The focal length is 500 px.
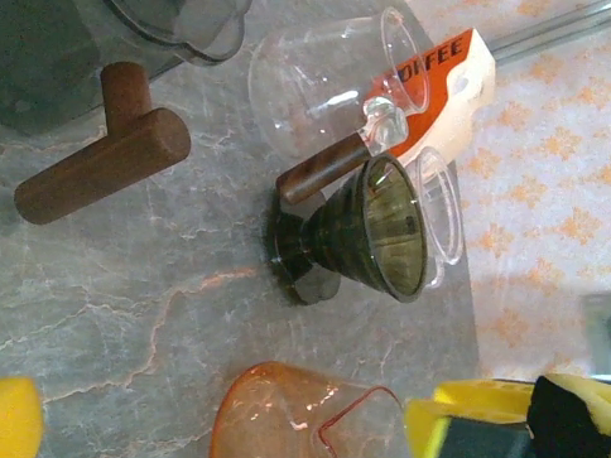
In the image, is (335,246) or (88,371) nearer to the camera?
(88,371)

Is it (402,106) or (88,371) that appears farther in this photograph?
(402,106)

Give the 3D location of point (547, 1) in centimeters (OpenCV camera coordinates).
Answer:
(39.1, -36.8, 81.3)

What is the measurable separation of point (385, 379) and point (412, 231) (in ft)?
0.54

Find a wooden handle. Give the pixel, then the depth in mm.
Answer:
(100, 160), 166 mm

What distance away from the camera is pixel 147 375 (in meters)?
0.25

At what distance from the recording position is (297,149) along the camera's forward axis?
41.3 cm

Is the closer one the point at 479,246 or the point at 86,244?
the point at 86,244

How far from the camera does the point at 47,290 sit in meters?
0.21

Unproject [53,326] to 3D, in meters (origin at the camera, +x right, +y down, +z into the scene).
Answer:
(-0.110, 0.042, 0.211)

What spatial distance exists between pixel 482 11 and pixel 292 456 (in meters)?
0.78

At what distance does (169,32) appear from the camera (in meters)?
0.16

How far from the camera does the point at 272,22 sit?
41.9 centimetres

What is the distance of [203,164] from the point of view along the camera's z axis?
313 mm

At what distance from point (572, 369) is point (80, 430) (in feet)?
2.36

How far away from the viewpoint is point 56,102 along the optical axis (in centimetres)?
19.1

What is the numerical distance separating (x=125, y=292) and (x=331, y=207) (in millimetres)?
147

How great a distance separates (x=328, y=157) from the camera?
31.7 centimetres
